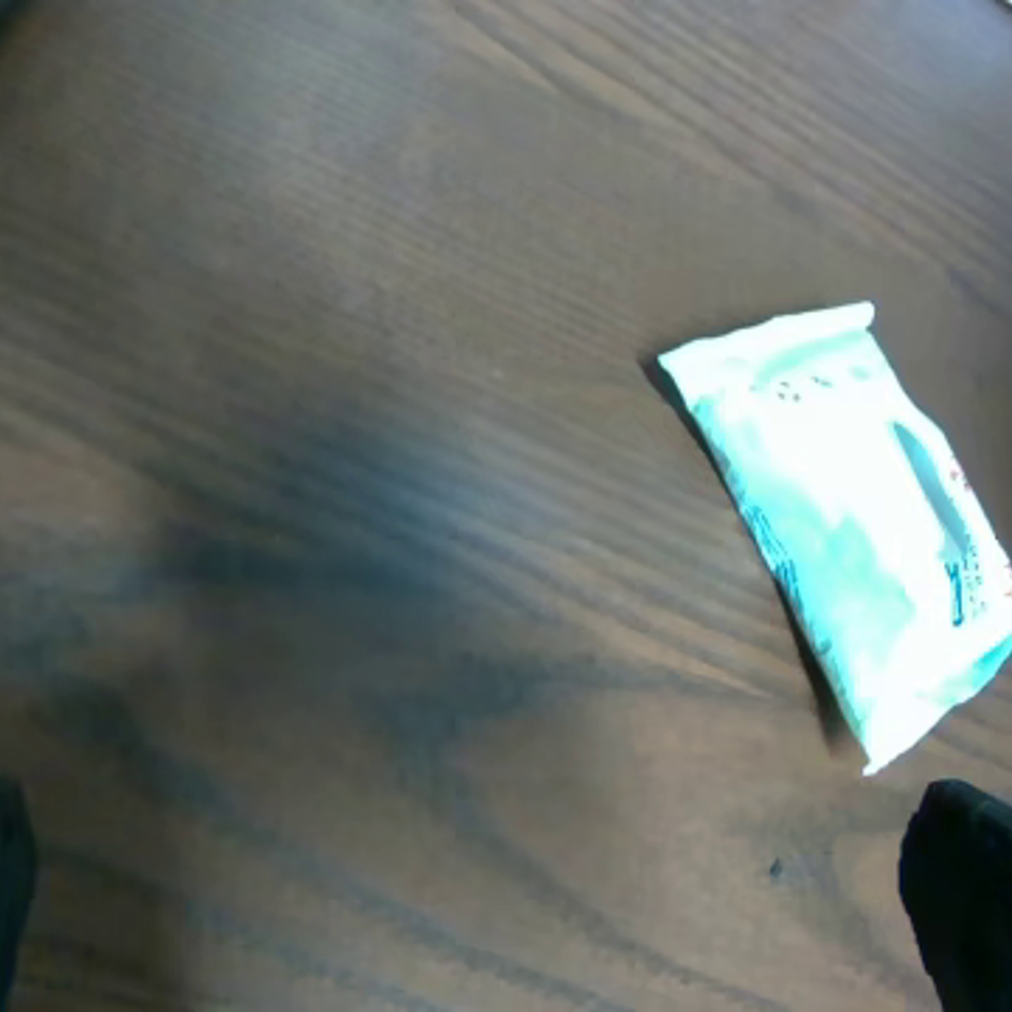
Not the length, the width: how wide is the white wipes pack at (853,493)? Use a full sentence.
Measured across, the white wipes pack at (853,493) comes to 60 mm.
